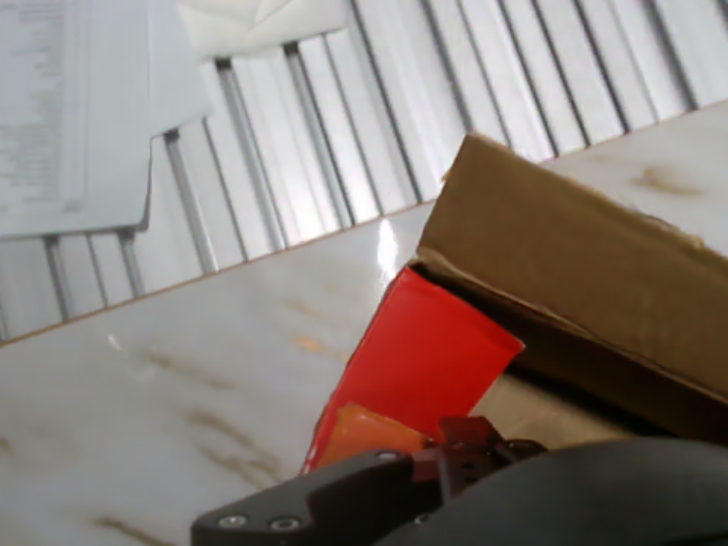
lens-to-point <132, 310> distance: 0.416 m
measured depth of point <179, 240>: 0.426 m
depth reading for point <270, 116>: 0.437 m
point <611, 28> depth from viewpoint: 0.443 m
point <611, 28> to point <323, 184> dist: 0.209 m
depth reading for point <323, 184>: 0.430 m
